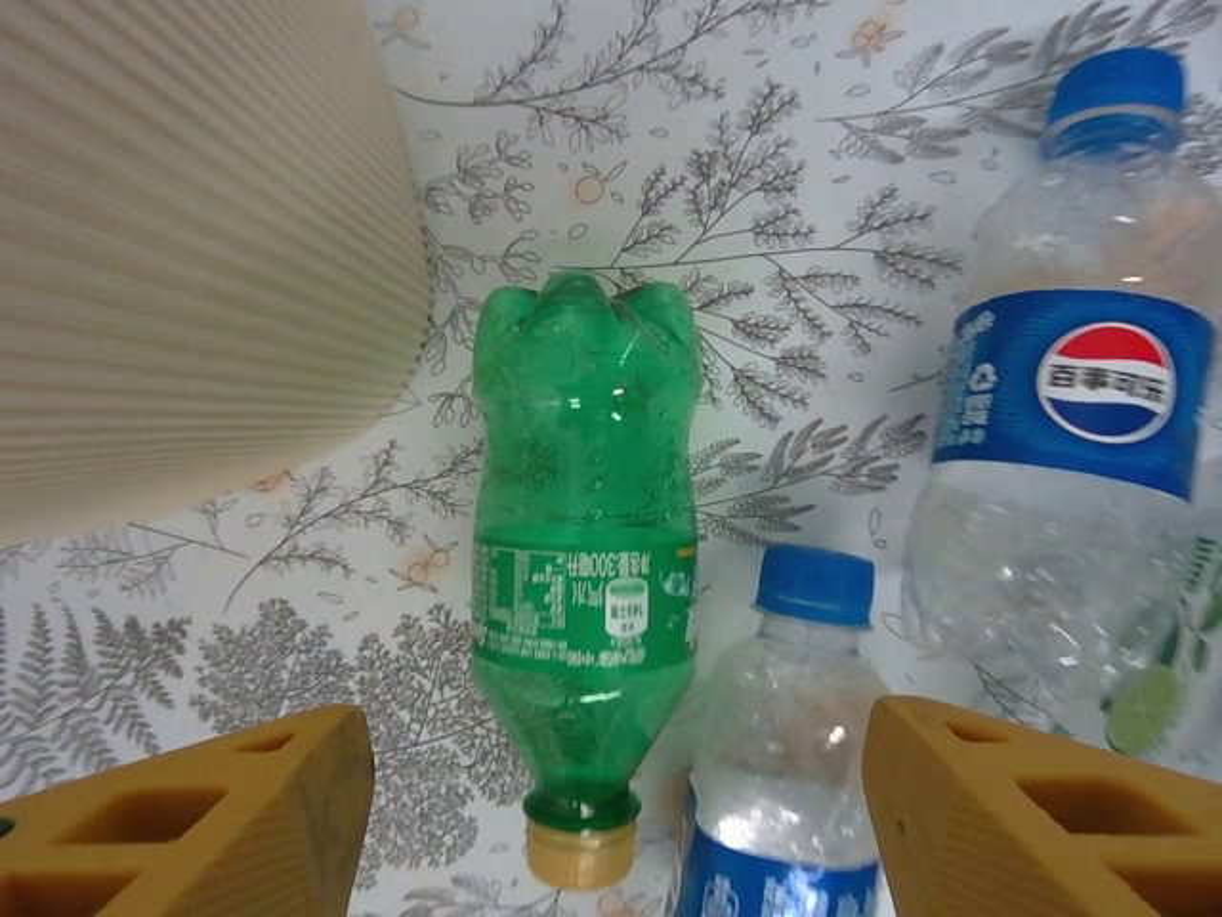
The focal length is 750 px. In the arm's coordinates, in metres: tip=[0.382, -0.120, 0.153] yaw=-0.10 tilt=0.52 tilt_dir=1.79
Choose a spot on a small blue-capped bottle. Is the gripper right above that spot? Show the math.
Small blue-capped bottle: at (783, 746)
Going straight down, the gripper lands at: (685, 616)
Gap right in the image ≈ 0.023 m
Gap up in the image ≈ -0.033 m
Image right, in the arm's axes = (cos(yaw), sin(yaw)) = (cos(-0.10), sin(-0.10)) = (0.995, -0.100)
Image up, in the arm's axes = (-sin(yaw), cos(yaw)) = (0.100, 0.995)
Move = gap right * image right + gap up * image up = 0.023 * (0.995, -0.100) + (-0.033) * (0.100, 0.995) = (0.020, -0.035) m
New position = tip + move = (0.382, -0.120) + (0.020, -0.035) = (0.402, -0.155) m
Length of the move = sqrt(0.020^2 + (-0.035)^2) = 0.040 m
Lined up (within 0.02 m)? 0.040 >= 0.02, so no
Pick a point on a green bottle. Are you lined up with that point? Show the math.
Green bottle: at (583, 574)
Going straight down, the gripper lands at: (685, 616)
Gap right in the image ≈ -0.023 m
Gap up in the image ≈ 0.012 m
Image right, in the arm's axes = (cos(yaw), sin(yaw)) = (cos(-0.10), sin(-0.10)) = (0.995, -0.100)
Image up, in the arm's axes = (-sin(yaw), cos(yaw)) = (0.100, 0.995)
Move = gap right * image right + gap up * image up = -0.023 * (0.995, -0.100) + 0.012 * (0.100, 0.995) = (-0.022, 0.014) m
New position = tip + move = (0.382, -0.120) + (-0.022, 0.014) = (0.360, -0.106) m
Length of the move = sqrt((-0.022)^2 + 0.014^2) = 0.026 m
Lined up (within 0.02 m)? 0.026 >= 0.02, so no
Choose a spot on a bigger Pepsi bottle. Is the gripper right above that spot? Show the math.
Bigger Pepsi bottle: at (1079, 402)
Going straight down, the gripper lands at: (685, 616)
Gap right in the image ≈ 0.088 m
Gap up in the image ≈ 0.048 m
Image right, in the arm's axes = (cos(yaw), sin(yaw)) = (cos(-0.10), sin(-0.10)) = (0.995, -0.100)
Image up, in the arm's axes = (-sin(yaw), cos(yaw)) = (0.100, 0.995)
Move = gap right * image right + gap up * image up = 0.088 * (0.995, -0.100) + 0.048 * (0.100, 0.995) = (0.092, 0.039) m
New position = tip + move = (0.382, -0.120) + (0.092, 0.039) = (0.474, -0.081) m
Length of the move = sqrt(0.092^2 + 0.039^2) = 0.100 m
Lined up (within 0.02 m)? 0.100 >= 0.02, so no
